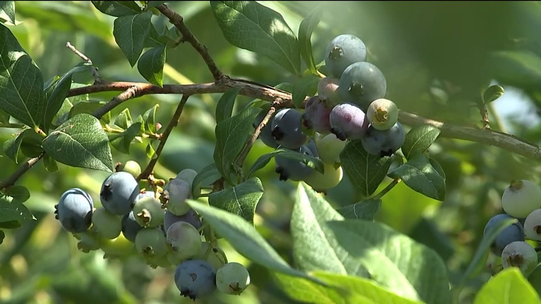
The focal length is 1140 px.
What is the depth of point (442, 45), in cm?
23.6
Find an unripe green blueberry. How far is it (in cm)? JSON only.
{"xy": [184, 239], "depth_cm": 36.4}
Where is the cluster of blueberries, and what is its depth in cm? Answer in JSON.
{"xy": [152, 230], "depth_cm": 38.5}
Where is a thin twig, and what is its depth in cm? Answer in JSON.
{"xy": [163, 139], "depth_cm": 40.0}
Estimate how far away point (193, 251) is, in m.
0.368
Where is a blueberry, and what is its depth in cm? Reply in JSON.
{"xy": [362, 84], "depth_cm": 36.0}
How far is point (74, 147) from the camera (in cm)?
36.4
